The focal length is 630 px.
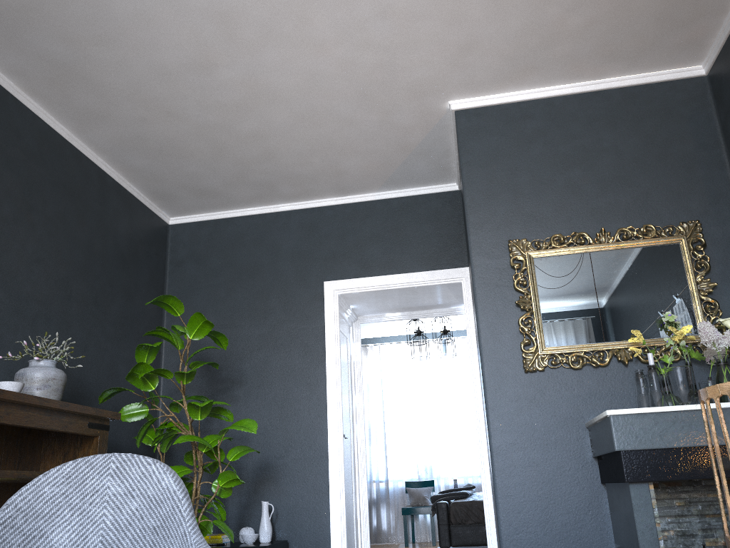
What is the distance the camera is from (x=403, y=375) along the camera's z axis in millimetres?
9300

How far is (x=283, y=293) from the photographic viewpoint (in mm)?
5074

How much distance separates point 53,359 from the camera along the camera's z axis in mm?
3352

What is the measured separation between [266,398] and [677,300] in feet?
9.63

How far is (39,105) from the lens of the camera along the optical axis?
3844 millimetres

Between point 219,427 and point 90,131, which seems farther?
point 219,427

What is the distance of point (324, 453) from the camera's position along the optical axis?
4633 mm

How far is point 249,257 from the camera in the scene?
5225mm

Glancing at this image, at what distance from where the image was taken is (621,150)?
3725 mm

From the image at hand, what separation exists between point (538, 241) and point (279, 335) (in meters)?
2.24

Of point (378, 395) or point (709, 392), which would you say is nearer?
point (709, 392)

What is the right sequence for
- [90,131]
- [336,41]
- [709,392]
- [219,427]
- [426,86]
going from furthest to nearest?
[219,427] > [90,131] > [426,86] > [336,41] > [709,392]

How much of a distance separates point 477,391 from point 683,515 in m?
1.68

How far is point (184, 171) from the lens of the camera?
185 inches

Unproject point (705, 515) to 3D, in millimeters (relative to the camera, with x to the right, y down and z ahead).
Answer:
(1641, 1115, 3048)

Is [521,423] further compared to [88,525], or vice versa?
[521,423]

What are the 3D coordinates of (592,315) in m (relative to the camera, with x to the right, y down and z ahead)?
(1.24, 0.17, 3.45)

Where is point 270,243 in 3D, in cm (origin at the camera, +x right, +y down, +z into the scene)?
(-78, -33, 523)

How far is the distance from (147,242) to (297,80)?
2072mm

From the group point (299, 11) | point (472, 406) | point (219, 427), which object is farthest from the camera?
point (472, 406)

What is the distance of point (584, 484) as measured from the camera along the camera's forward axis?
3.22m

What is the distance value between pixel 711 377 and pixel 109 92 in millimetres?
3687

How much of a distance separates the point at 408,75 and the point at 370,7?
613 millimetres
